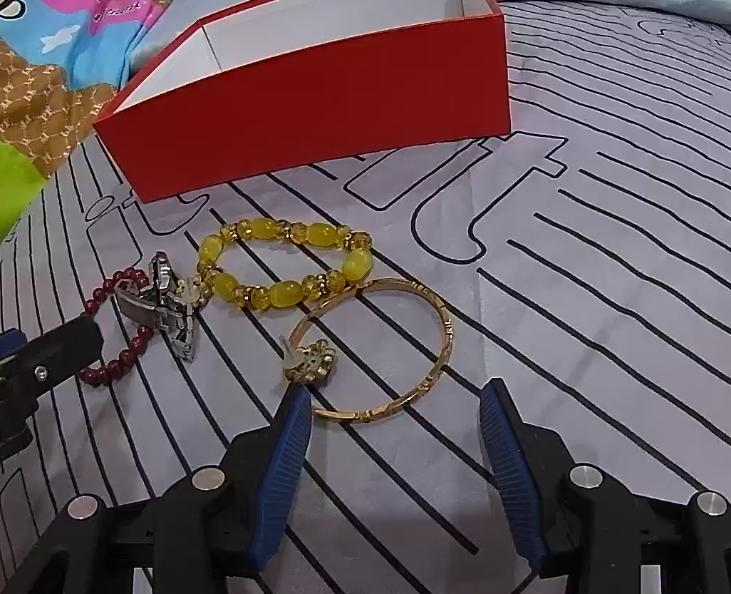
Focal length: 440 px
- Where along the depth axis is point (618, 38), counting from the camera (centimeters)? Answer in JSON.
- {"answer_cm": 25.2}
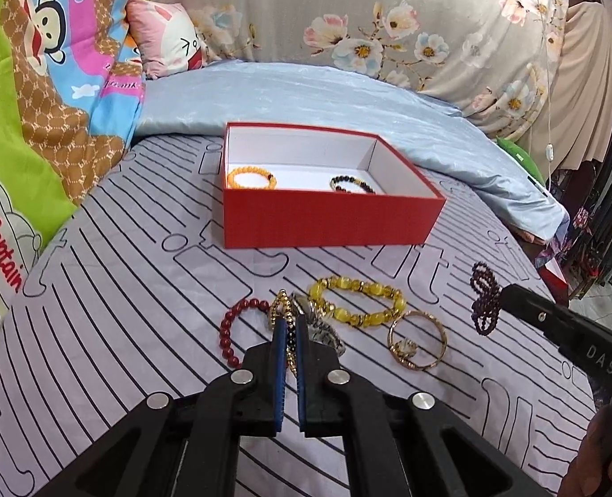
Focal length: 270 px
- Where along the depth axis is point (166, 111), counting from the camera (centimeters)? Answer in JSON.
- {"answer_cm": 42.1}
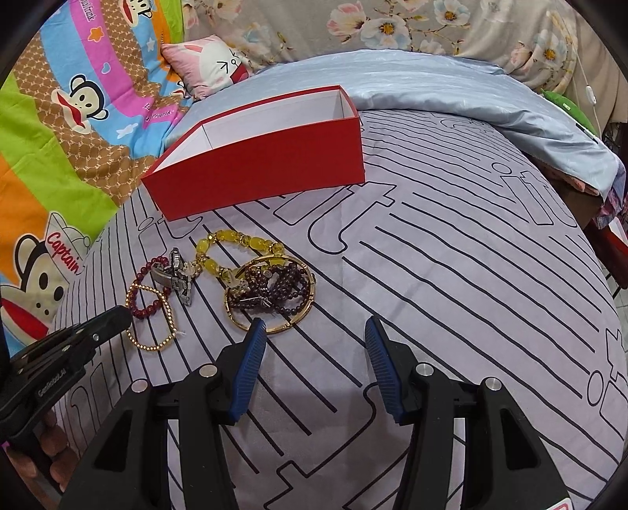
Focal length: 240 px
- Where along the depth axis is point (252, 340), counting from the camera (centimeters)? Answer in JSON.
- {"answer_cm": 10.0}
